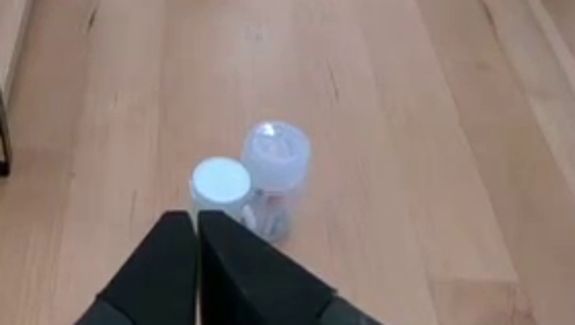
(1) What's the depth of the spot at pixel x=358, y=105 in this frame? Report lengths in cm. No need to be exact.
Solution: approx. 44 centimetres
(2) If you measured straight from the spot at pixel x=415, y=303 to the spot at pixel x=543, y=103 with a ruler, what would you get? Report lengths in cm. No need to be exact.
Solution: approx. 19 centimetres
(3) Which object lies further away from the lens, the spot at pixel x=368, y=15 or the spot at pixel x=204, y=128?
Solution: the spot at pixel x=368, y=15
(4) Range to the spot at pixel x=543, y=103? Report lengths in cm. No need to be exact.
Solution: approx. 47 centimetres
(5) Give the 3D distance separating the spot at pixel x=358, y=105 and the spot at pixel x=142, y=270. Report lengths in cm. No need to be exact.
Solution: approx. 37 centimetres
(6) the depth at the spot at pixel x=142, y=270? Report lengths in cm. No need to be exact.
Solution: approx. 8 centimetres
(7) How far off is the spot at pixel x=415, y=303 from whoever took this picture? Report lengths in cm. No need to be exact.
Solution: approx. 35 centimetres
